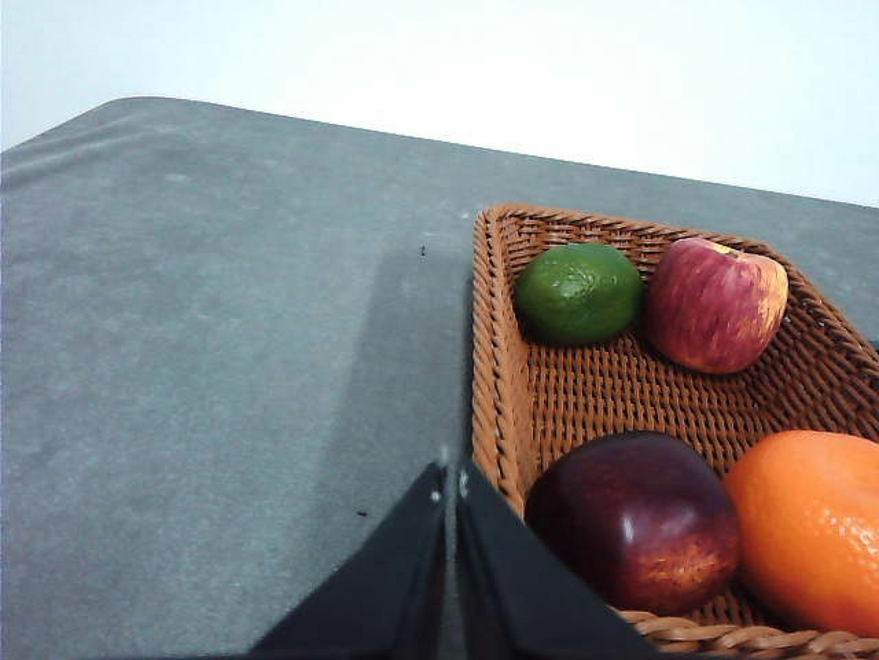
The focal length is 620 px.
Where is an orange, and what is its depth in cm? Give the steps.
Position in the image: (811, 528)
Edges: (802, 431), (802, 623)
Size in the image = 623 - 431 = 192 px
True size: about 6.9 cm
Distance = focal length * true size / size in the image = 620 * 6.9 / 192 = 22.3 cm
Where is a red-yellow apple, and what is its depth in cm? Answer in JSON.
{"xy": [714, 304], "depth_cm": 32.6}
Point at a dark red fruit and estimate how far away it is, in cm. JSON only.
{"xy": [635, 520], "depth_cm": 19.1}
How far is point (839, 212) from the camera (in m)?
0.71
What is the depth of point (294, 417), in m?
0.30
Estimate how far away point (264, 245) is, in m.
0.44
